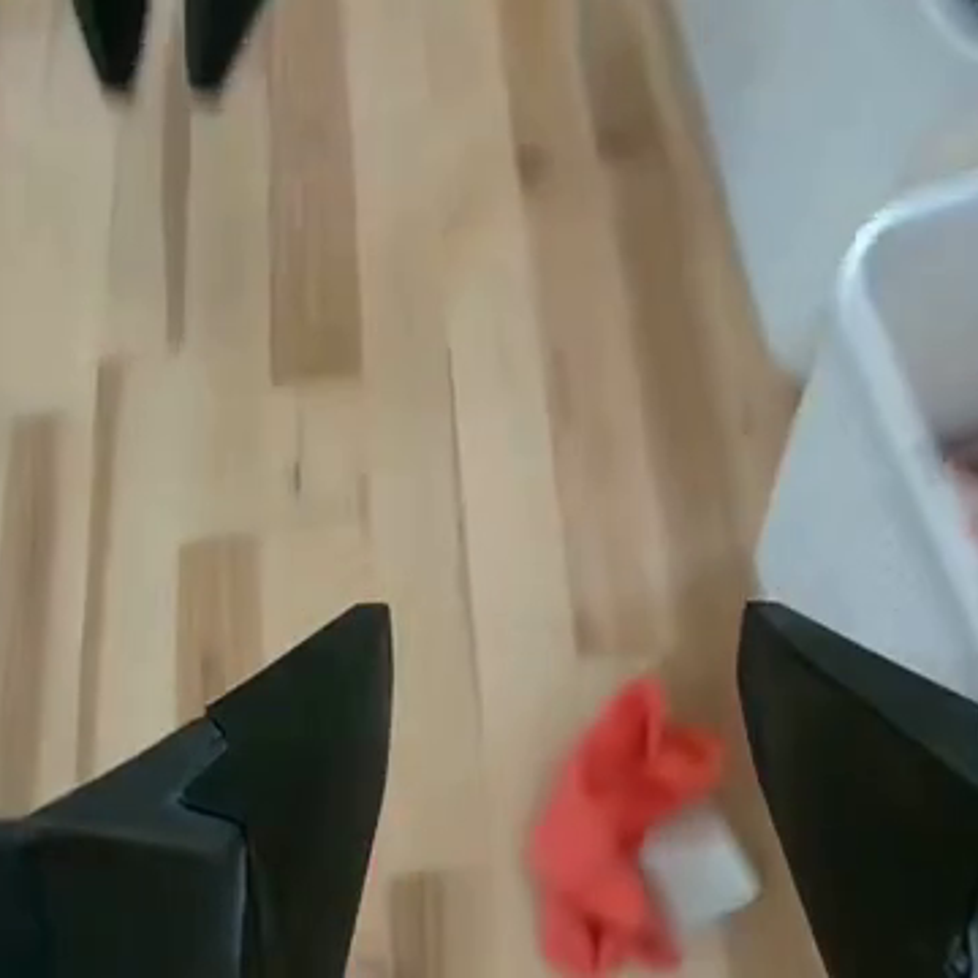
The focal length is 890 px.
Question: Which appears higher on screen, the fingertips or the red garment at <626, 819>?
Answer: The fingertips.

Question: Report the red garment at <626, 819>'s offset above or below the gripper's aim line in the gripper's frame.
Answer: Down: 17.3 centimeters.

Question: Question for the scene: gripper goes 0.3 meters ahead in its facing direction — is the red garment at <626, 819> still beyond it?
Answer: No.

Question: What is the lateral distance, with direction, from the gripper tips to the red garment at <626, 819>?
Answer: Right: 4.5 centimeters.

